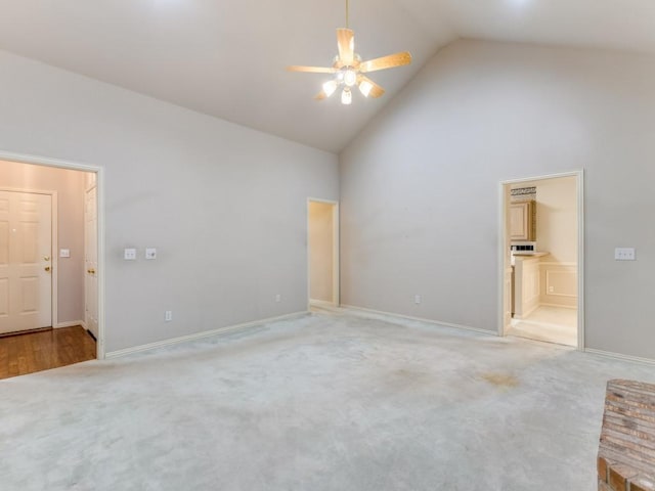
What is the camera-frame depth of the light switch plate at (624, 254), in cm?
353.4
